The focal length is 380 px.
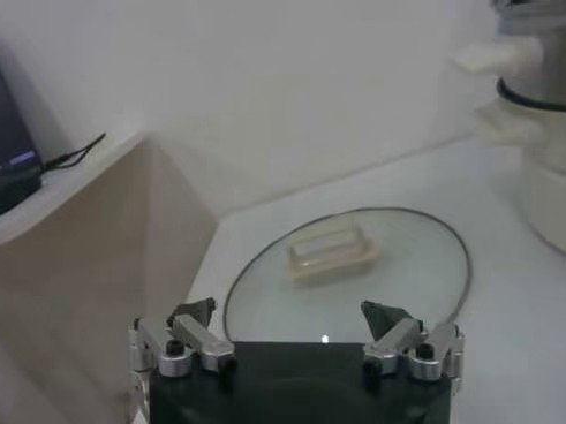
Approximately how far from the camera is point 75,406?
41.37 inches

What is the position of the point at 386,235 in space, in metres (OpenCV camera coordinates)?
(0.129, 0.029, 0.475)

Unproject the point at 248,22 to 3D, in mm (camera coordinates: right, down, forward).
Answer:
(-53, -288, 574)

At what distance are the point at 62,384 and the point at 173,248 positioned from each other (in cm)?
59.6

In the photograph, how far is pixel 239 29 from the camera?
22.83 inches

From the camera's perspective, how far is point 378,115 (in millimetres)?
618

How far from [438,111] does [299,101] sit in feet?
0.729

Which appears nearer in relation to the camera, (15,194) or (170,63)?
(15,194)

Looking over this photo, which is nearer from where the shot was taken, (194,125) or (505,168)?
(505,168)

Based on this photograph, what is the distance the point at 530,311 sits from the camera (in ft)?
1.032

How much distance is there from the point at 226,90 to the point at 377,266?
381 mm

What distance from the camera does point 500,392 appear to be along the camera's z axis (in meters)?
0.271

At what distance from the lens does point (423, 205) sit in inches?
19.76

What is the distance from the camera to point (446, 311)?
346 millimetres

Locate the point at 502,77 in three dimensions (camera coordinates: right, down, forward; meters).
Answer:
(0.200, -0.122, 0.348)

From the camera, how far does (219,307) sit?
0.476 m

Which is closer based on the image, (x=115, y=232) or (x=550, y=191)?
(x=550, y=191)

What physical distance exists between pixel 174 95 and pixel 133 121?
0.309 feet

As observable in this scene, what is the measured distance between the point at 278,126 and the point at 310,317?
0.352 m

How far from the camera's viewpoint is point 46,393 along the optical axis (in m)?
1.036

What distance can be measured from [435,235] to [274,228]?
0.805 ft

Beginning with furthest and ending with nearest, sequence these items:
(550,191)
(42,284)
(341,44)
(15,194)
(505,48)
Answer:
1. (42,284)
2. (341,44)
3. (15,194)
4. (550,191)
5. (505,48)

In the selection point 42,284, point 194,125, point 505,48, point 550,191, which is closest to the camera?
point 505,48
